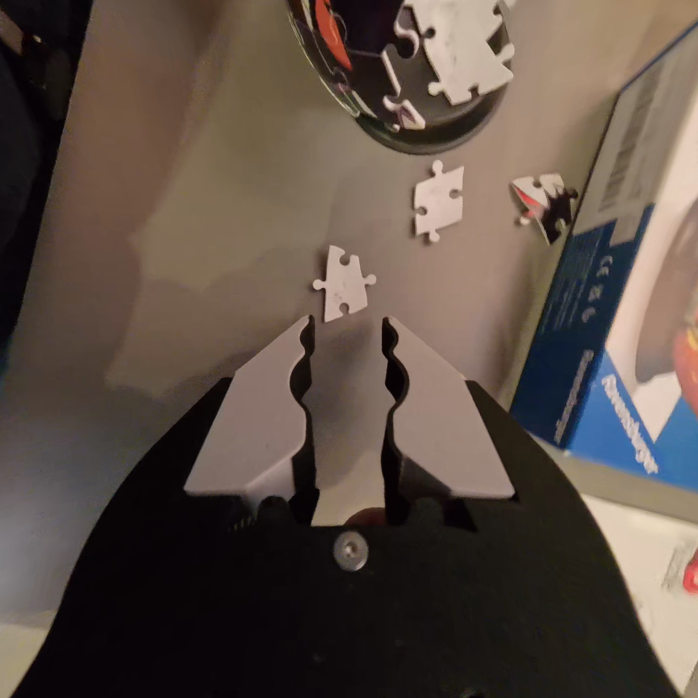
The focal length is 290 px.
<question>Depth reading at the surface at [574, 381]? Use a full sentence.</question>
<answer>From where the picture was taken, the surface at [574, 381] is about 131 mm away.</answer>
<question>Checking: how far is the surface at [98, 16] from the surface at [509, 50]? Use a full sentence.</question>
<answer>The actual distance between the surface at [98, 16] and the surface at [509, 50] is close to 212 mm.</answer>
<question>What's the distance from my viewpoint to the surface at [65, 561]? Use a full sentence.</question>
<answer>Judging by eye, the surface at [65, 561] is 174 mm from the camera.</answer>
